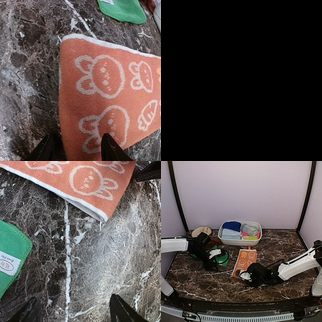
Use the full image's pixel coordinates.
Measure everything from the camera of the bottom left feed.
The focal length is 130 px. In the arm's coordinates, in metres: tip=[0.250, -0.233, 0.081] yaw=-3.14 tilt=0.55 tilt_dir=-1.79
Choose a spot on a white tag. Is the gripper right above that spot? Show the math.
White tag: at (6, 263)
Spot straight below the gripper: (68, 282)
Gap right in the image: about -0.080 m
Gap up in the image: about 0.026 m
Image right, in the arm's axes = (cos(yaw), sin(yaw)) = (cos(-3.14), sin(-3.14)) = (-1.000, -0.002)
Image up, in the arm's axes = (-sin(yaw), cos(yaw)) = (0.002, -1.000)
Move = gap right * image right + gap up * image up = -0.080 * (-1.000, -0.002) + 0.026 * (0.002, -1.000) = (0.080, -0.026) m
Target = tip + move = (0.250, -0.233) + (0.080, -0.026) = (0.330, -0.259) m
Length of the move = sqrt(0.080^2 + (-0.026)^2) = 0.084 m
Lined up (within 0.02 m)? 0.084 >= 0.02, so no
